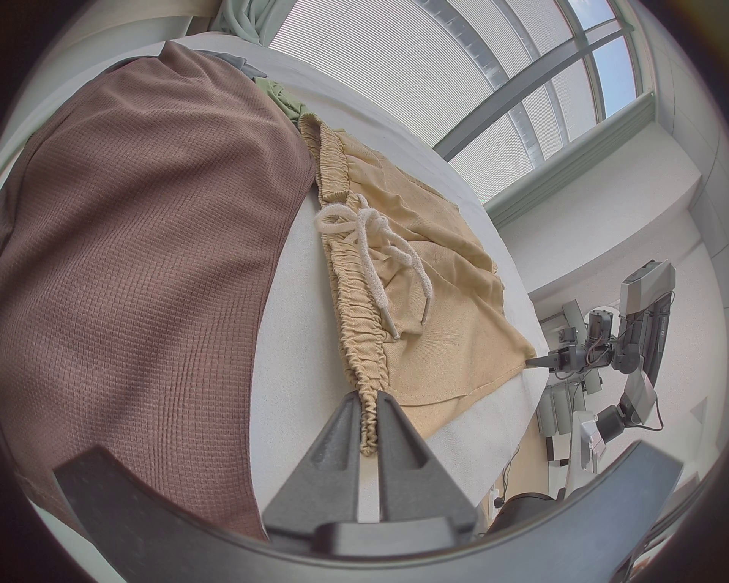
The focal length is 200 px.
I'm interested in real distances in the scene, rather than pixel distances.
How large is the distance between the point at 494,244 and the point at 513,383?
2.133 feet

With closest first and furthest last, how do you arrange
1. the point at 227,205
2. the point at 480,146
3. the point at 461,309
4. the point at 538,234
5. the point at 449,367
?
the point at 227,205
the point at 449,367
the point at 461,309
the point at 480,146
the point at 538,234

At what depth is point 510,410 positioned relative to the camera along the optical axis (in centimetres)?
25.3

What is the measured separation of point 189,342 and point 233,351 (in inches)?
0.88

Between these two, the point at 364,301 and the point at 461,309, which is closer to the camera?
the point at 364,301

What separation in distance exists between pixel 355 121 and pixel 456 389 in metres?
0.556

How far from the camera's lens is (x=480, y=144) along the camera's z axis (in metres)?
1.109

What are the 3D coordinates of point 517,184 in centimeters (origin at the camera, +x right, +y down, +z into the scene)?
(137.7, -96.5, 134.7)

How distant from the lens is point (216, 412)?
0.221ft

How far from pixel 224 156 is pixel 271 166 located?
0.037m

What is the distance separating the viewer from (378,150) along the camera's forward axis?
14.05 inches

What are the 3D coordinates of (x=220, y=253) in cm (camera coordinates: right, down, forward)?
(-8.0, -2.1, 9.4)

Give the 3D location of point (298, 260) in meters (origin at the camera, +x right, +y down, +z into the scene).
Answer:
(-0.050, -0.024, 0.147)

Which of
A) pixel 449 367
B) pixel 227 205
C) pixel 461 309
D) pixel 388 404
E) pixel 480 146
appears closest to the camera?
pixel 388 404

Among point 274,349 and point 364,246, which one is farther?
point 364,246

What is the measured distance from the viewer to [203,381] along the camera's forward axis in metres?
0.071

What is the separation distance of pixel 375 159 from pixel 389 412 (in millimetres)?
237

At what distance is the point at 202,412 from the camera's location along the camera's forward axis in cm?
6.4

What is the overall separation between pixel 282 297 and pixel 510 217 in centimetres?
229.9

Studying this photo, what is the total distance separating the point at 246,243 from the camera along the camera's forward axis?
0.359 feet

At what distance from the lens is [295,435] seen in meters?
0.091

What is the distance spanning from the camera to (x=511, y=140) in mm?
1043

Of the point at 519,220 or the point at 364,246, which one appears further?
the point at 519,220
